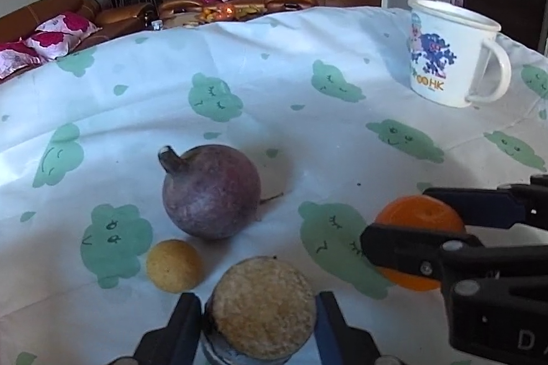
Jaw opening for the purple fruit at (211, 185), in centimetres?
about 4.9cm

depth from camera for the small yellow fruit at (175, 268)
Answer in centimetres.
about 14.8cm

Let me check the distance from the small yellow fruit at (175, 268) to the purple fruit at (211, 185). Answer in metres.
about 0.041m

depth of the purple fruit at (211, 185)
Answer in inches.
about 6.1in

